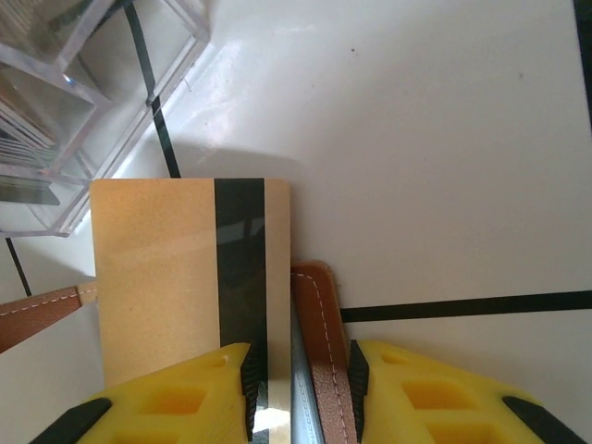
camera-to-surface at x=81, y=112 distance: 9.0 centimeters
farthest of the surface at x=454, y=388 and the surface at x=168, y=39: the surface at x=168, y=39
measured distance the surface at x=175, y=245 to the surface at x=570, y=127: 8.7 centimeters
